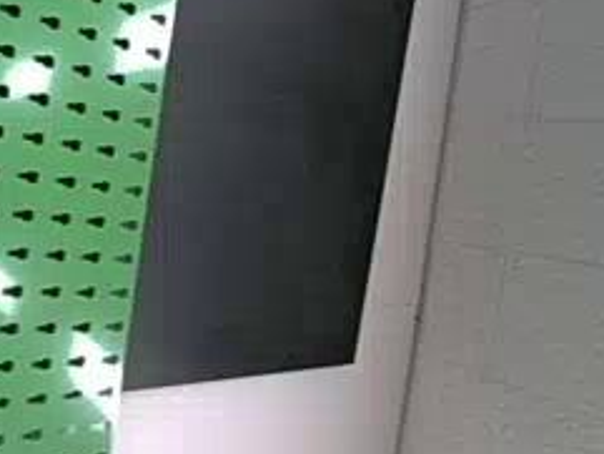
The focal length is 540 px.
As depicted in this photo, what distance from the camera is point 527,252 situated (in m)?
1.258

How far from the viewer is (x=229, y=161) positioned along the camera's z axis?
94.5 cm

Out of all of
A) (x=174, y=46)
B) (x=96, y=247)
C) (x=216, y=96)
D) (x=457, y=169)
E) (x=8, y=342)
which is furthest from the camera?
(x=457, y=169)

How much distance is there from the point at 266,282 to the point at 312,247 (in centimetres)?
12.8

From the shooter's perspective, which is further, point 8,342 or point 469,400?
point 469,400

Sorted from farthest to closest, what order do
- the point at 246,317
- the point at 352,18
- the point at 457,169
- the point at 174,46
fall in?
the point at 457,169 > the point at 352,18 > the point at 246,317 > the point at 174,46

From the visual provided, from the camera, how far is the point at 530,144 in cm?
127.0

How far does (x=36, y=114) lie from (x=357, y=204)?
0.711 metres

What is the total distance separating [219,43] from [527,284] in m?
0.844

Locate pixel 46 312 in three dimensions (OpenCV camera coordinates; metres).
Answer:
(-0.340, 0.114, 0.688)

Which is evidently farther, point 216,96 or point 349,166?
point 349,166

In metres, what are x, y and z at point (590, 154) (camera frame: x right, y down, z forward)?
(0.587, -0.151, 1.182)

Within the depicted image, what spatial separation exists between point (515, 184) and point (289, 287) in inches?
23.05

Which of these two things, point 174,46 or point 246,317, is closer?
point 174,46

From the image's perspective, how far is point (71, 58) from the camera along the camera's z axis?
665 millimetres

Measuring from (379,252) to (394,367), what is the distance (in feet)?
1.023

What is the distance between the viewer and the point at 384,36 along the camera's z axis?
1.165 meters

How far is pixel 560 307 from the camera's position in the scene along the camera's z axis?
1.205 meters

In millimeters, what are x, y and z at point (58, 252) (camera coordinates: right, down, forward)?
(-327, 34, 696)

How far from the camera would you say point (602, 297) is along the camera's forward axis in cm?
114.9

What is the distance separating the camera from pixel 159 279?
2.894 feet

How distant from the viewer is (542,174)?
1.245 m

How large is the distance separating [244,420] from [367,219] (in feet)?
1.619
